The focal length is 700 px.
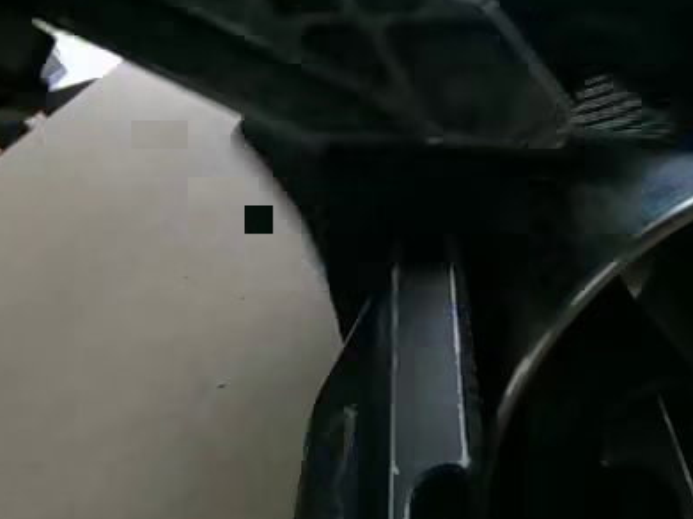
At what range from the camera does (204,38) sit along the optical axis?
74 millimetres

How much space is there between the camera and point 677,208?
6.0 centimetres

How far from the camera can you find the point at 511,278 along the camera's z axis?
67 millimetres

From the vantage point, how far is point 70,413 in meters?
0.234

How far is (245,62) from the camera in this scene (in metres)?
0.073

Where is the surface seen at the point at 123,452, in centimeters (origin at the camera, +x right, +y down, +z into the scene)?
(-6.2, 5.3, 20.4)

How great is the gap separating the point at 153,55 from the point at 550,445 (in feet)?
0.193

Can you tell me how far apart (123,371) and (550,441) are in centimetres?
19.7

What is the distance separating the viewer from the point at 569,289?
0.198 ft

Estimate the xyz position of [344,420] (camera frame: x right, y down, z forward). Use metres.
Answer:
(0.000, 0.014, 0.063)

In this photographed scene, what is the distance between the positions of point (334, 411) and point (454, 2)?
43 millimetres

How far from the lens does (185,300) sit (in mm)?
250

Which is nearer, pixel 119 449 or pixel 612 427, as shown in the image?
pixel 612 427

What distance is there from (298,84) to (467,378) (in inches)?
1.40

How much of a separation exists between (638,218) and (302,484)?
1.49 inches

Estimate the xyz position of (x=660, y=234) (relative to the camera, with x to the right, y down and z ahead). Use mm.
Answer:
(28, -2, 60)

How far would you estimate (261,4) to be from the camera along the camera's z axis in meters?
0.071

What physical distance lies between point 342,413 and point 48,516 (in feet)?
0.553

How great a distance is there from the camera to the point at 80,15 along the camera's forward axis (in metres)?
0.077

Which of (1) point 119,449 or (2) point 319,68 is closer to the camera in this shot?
(2) point 319,68
